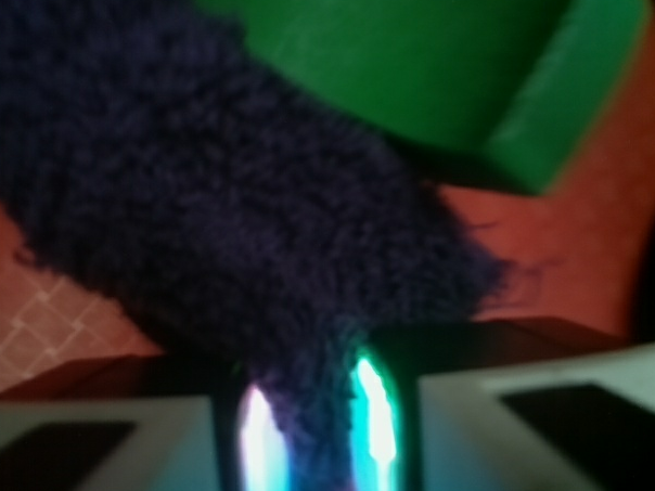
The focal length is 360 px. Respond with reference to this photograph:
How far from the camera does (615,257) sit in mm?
83

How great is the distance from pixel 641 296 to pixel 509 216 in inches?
1.86

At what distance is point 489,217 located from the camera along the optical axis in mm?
74

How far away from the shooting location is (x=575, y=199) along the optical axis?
0.253 feet

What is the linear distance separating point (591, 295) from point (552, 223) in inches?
0.89

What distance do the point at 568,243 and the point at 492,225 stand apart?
2.0cm

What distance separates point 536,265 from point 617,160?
0.098ft

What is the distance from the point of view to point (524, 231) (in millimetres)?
77

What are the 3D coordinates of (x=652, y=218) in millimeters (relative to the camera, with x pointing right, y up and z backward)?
(79, 7, -82)

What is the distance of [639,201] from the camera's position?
8.0cm

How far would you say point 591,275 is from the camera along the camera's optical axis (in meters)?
0.082

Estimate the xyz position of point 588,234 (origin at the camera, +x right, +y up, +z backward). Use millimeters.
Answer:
(59, 2, -80)

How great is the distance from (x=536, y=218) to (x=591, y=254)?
0.019 m

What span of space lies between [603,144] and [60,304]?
0.116m

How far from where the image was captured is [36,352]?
65mm

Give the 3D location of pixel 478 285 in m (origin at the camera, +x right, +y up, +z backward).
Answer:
(0.030, -0.008, -0.071)

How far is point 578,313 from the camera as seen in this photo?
8.4cm

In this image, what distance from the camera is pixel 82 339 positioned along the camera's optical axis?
0.065m
